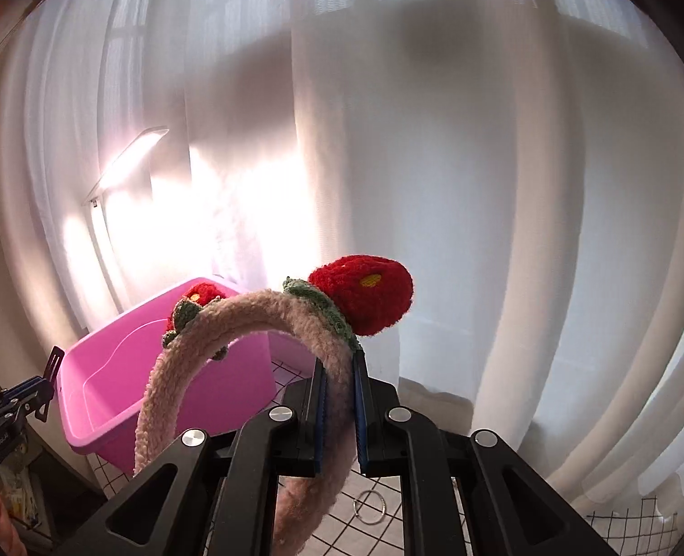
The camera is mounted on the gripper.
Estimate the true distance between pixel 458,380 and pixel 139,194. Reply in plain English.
roughly 70.2 cm

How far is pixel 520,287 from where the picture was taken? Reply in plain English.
I'd estimate 19.7 cm.

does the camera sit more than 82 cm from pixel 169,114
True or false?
false

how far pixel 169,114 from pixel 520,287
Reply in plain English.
Best guess: 57.8 cm.

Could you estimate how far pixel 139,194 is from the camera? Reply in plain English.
Its depth is about 48.2 cm.

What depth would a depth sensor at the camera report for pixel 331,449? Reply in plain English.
Looks like 8.7 cm.

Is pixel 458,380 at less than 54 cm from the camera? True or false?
true

